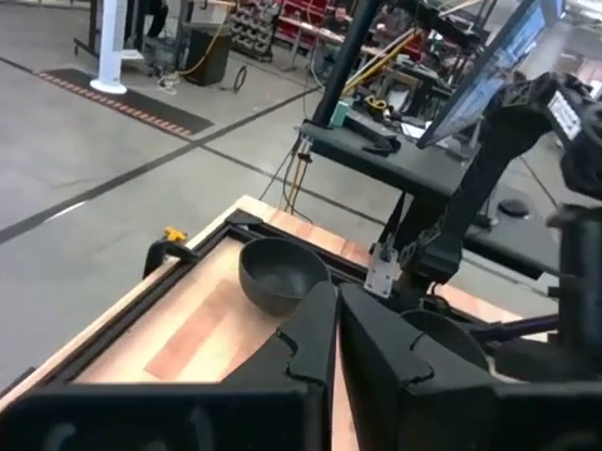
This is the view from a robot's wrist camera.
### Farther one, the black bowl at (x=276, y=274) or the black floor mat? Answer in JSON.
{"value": "black floor mat"}

